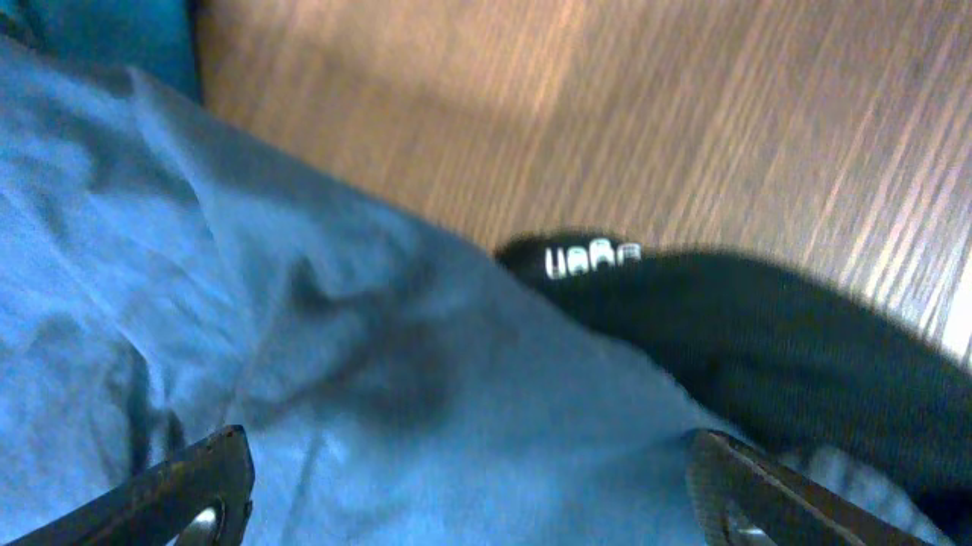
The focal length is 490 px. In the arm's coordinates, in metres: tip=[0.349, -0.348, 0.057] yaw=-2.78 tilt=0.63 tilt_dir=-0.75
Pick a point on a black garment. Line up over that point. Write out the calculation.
Black garment: at (787, 358)
Where the gripper would land: (546, 406)
Offset right in the image ≈ 0.068 m
Offset up in the image ≈ 0.017 m
Image right, in the arm's axes = (cos(yaw), sin(yaw)) = (cos(-2.78), sin(-2.78)) = (-0.935, -0.354)
Image up, in the arm's axes = (-sin(yaw), cos(yaw)) = (0.354, -0.935)
Move = offset right × image right + offset up × image up = 0.068 × (-0.935, -0.354) + 0.017 × (0.354, -0.935) = (-0.058, -0.040) m
New position = tip + move = (0.349, -0.348) + (-0.058, -0.040) = (0.291, -0.388) m
Length of the move = √((-0.058)² + (-0.040)²) = 0.070 m
Lined up to begin with (within 0.02 m)? 0.070 ≥ 0.02, so no
